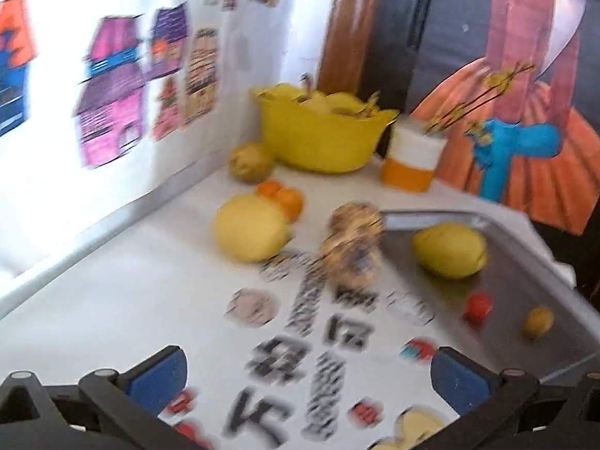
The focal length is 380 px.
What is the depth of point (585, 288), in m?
0.925
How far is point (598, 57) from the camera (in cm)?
63.1
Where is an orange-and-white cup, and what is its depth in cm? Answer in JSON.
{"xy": [413, 156], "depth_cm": 51.1}
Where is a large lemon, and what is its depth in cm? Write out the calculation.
Position in the image: (249, 226)
Edge pixels: (215, 240), (285, 216)
Size in pixels = sqrt((285 - 215)^2 + (240 - 216)^2) = 74 px
Actual size ≈ 5.9 cm
Depth = focal length * actual size / size in pixels = 380 * 5.9 / 74 = 30.3 cm
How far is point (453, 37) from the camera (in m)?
0.707
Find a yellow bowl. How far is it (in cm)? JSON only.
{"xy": [310, 140], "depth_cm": 48.4}
